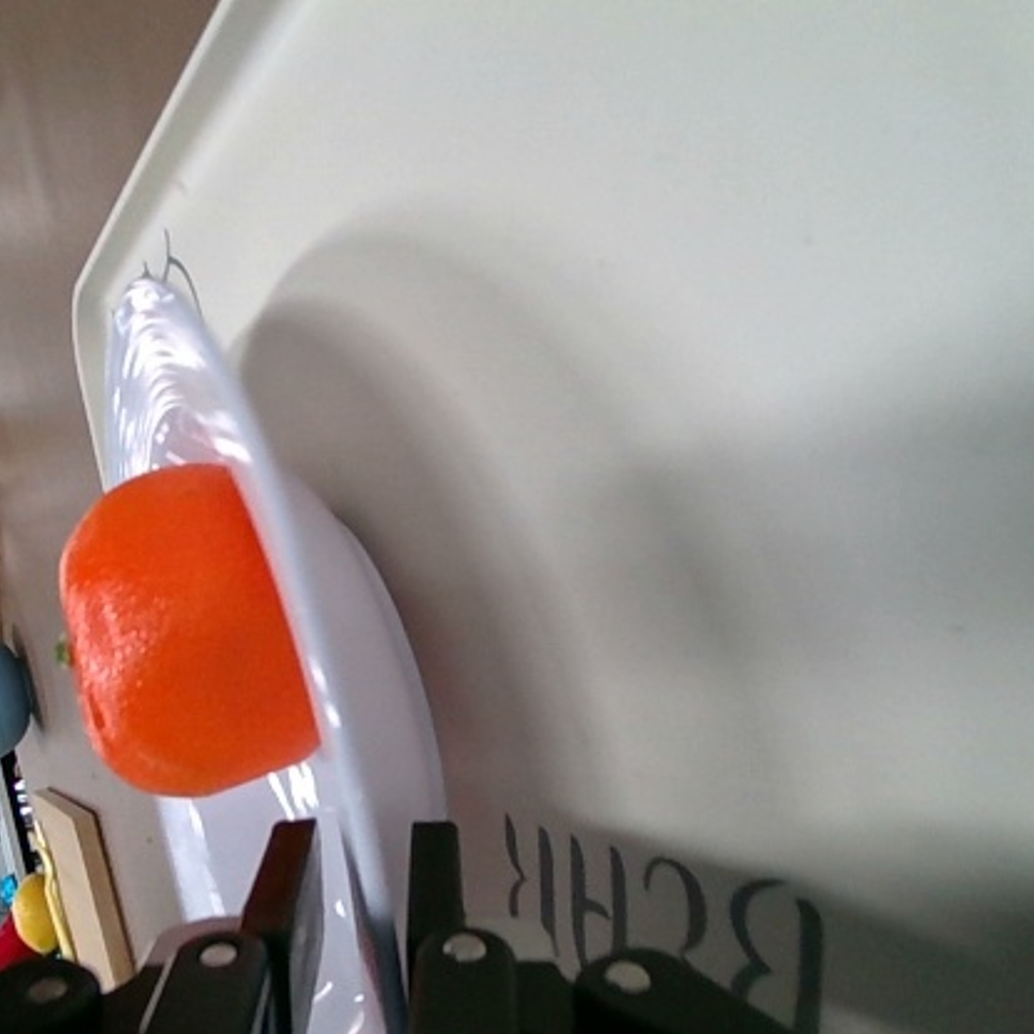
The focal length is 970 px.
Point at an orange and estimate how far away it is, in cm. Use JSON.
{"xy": [185, 661], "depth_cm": 18.1}
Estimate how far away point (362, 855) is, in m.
0.147
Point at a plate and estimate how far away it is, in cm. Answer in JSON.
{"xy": [175, 394], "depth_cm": 22.5}
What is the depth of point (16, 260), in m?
0.568
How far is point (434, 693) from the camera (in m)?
0.208
